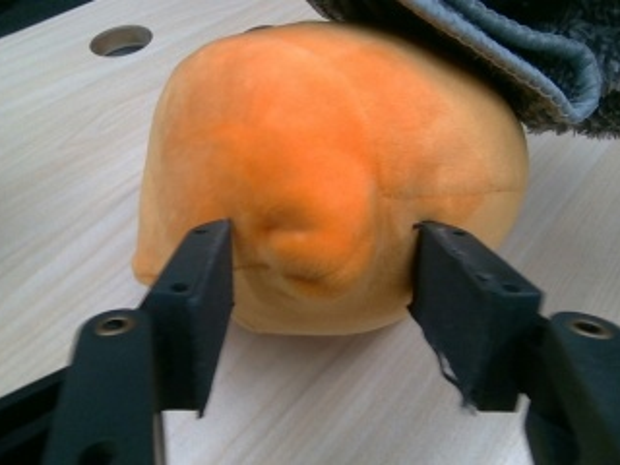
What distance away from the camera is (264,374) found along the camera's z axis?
0.168 m

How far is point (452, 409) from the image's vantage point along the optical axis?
0.161 metres

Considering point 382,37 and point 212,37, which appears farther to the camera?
point 212,37

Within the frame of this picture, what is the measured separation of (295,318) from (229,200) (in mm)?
35

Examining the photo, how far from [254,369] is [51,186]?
0.524 feet

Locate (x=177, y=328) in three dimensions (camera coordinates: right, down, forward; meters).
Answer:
(-0.023, 0.017, 0.071)

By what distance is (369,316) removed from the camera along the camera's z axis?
10.9 cm

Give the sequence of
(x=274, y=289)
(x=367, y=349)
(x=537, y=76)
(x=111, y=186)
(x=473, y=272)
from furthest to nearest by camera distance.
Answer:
(x=111, y=186), (x=367, y=349), (x=537, y=76), (x=274, y=289), (x=473, y=272)

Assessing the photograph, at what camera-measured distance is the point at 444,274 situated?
0.286 feet

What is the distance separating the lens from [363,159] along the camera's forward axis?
11.1 centimetres

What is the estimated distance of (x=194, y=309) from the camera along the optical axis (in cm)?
7.0

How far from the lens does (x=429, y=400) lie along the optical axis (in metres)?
0.163

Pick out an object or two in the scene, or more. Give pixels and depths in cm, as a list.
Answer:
- bench (26, 146): 25.1 cm
- orange plush toy (334, 163): 9.3 cm

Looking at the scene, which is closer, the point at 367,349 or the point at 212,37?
the point at 367,349

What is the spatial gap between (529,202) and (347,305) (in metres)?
0.169

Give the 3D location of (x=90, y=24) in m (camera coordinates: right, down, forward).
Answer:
(-0.187, -0.177, 0.346)

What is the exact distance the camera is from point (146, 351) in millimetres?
62

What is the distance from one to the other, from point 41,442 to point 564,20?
163 mm
